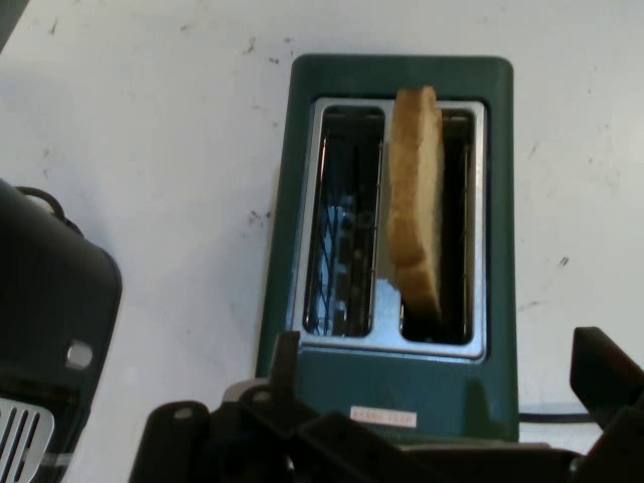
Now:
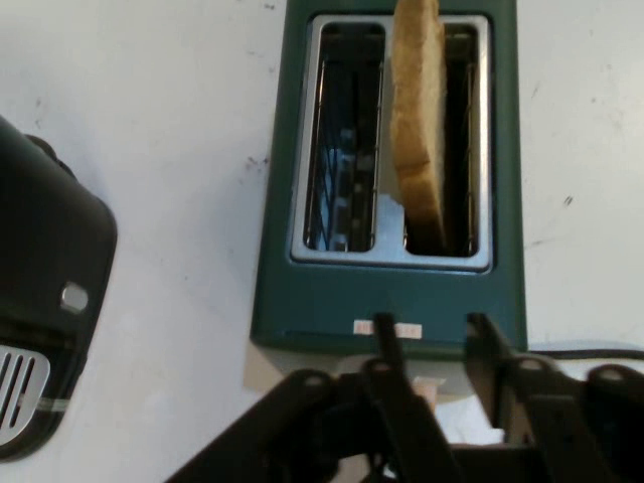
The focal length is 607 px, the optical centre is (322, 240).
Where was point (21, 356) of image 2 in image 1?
[26, 411]
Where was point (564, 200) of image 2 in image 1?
[560, 261]
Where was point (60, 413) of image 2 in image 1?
[64, 467]
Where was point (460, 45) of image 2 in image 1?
[457, 126]
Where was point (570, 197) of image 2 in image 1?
[566, 258]
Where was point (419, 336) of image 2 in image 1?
[413, 425]
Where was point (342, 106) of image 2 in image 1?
[343, 174]
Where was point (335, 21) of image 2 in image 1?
[337, 104]
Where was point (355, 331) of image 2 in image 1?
[352, 417]
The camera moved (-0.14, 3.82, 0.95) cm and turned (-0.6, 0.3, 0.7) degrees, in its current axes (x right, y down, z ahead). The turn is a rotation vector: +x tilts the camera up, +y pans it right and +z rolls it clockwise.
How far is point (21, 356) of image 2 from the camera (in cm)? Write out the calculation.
In image 1: (26, 411)
Lens distortion: small
With the camera's turn undone = (26, 411) rotated by (0.6, -0.3, -0.7) degrees = (25, 408)
Parallax in y = 408 - 356 = 52 px
Pixels from centre = 408 - 240 = 168 px
Depth = (focal length * move down - pixels from centre * move ahead) / parallax = (607 * 3.82 - 168 * 0.95) / 52 = (2318.74 - 159.6) / 52 = 2159.14 / 52 = 41.5 cm
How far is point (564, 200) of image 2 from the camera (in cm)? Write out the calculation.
In image 1: (560, 261)
Lens distortion: small
With the camera's turn undone = (560, 261) rotated by (0.6, -0.3, -0.7) degrees = (556, 252)
Parallax in y = 252 - 200 = 52 px
Pixels from centre = 252 - 240 = 12 px
Depth = (focal length * move down - pixels from centre * move ahead) / parallax = (607 * 3.82 - 12 * 0.95) / 52 = (2318.74 - 11.4) / 52 = 2307.34 / 52 = 44.4 cm
